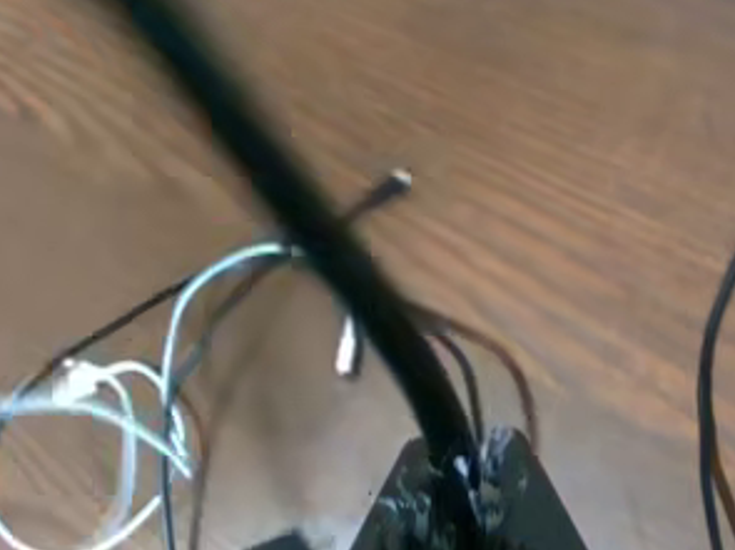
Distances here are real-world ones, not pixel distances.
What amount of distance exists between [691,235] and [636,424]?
89mm

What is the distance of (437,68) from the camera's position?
42.9 cm

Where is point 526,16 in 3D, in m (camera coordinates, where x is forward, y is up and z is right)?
(0.414, 0.137, 0.085)

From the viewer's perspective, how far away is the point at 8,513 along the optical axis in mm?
476

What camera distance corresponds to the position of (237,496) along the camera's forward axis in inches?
16.55

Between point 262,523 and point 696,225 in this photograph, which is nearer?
point 696,225

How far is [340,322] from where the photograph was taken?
419 millimetres

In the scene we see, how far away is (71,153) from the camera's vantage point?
522mm

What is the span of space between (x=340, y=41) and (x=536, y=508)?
0.416 meters

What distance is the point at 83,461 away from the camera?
46.4cm

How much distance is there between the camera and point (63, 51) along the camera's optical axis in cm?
54.6

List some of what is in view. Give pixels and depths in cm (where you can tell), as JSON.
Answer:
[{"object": "black cord", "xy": [193, 41]}, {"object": "white coil", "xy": [31, 451], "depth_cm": 48.0}]

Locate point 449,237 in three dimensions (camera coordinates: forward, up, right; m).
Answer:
(0.404, 0.019, 0.042)

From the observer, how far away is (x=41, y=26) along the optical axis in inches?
22.10

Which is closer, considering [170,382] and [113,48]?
[170,382]

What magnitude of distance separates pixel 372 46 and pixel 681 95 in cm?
17.2

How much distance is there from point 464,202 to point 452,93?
62 mm

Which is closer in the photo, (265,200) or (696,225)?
(696,225)
